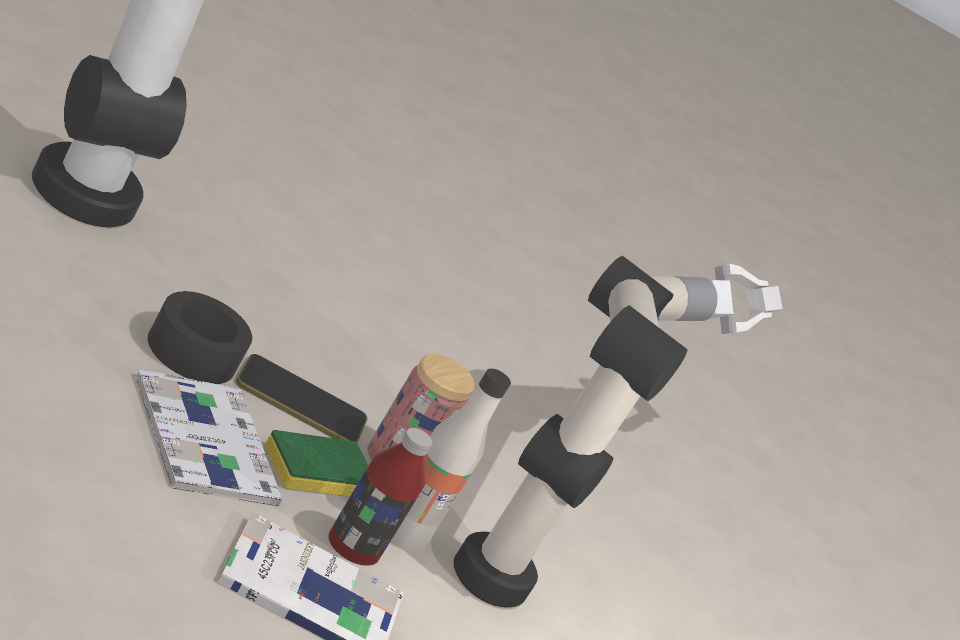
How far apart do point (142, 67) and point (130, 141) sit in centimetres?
9.3

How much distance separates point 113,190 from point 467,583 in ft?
2.220

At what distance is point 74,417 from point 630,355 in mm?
594

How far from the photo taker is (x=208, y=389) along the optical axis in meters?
2.524

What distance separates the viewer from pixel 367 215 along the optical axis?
121.73 inches

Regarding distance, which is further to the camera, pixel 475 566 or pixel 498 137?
pixel 498 137

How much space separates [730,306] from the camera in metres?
2.785

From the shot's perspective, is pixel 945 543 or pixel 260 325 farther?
pixel 945 543

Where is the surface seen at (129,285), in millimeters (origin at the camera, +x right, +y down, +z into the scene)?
(-415, -41, 2642)

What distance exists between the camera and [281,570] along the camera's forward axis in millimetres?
2312

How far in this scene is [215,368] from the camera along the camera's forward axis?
254.1 cm

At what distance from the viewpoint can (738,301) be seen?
3473 mm

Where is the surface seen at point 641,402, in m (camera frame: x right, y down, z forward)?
(0.220, 0.112, 3.038)

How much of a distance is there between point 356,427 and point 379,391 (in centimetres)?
11.7

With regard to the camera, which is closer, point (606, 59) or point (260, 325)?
point (260, 325)

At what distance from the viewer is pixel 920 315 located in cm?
379.8

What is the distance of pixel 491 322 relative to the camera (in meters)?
3.014
